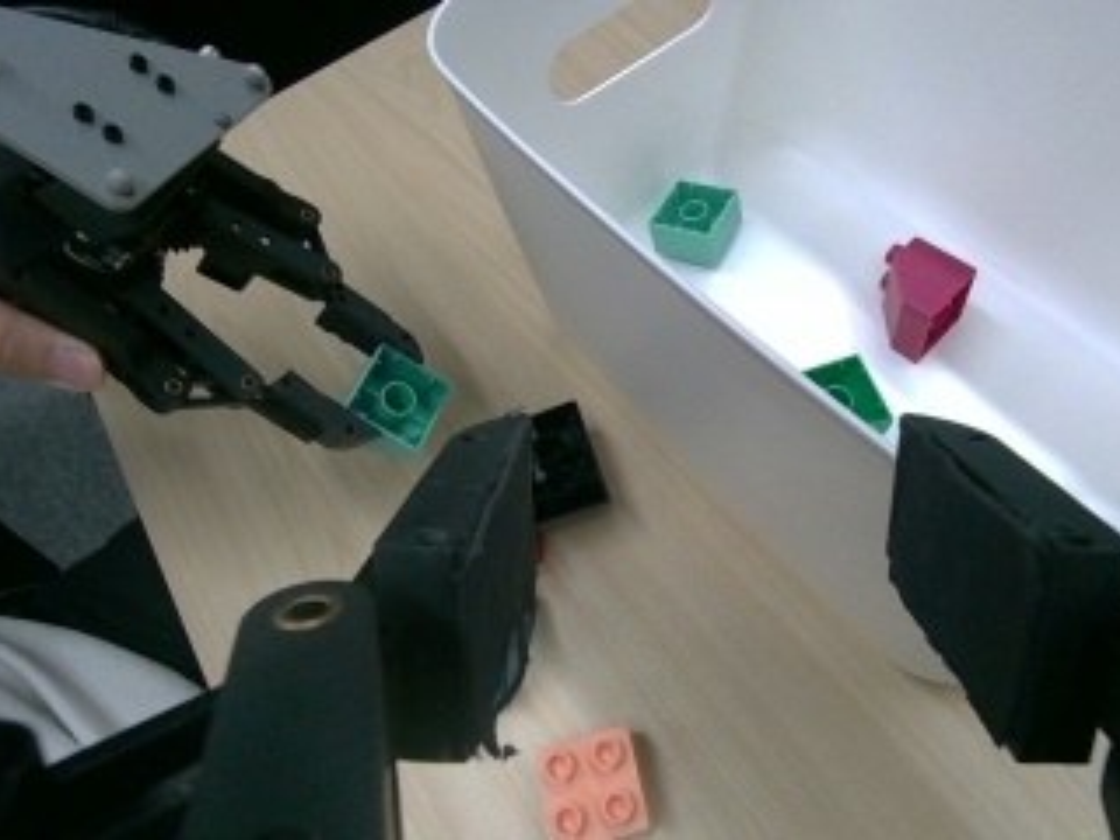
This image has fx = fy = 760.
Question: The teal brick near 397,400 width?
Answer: 33mm

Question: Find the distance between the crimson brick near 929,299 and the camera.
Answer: 297mm

